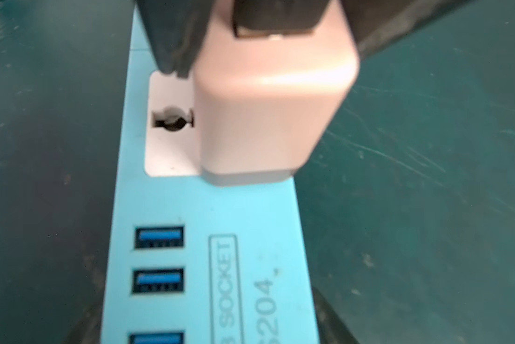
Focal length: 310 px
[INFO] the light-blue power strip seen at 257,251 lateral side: right
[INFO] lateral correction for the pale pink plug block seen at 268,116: right
